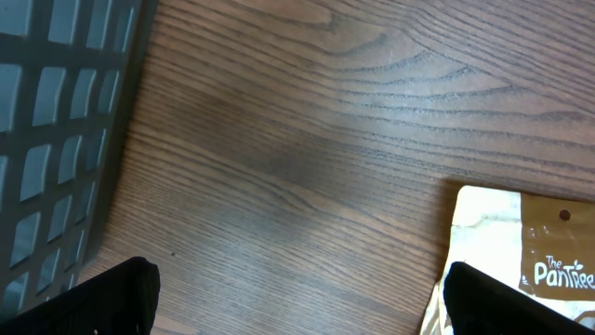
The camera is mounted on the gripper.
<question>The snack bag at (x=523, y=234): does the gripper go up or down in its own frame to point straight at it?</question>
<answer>In the gripper's own frame, the vertical direction toward the snack bag at (x=523, y=234) is down.</answer>
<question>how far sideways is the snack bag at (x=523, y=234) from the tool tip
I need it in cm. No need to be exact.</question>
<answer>Approximately 16 centimeters to the right.</answer>
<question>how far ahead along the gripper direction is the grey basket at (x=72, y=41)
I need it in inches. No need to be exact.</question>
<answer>3 inches ahead.</answer>
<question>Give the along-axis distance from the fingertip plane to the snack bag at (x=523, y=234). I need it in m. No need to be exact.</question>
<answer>I'd say 0.10 meters.</answer>
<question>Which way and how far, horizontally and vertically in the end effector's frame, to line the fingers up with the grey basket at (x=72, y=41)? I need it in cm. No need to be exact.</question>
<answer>Shift 10 centimeters to the left and 6 centimeters up.</answer>
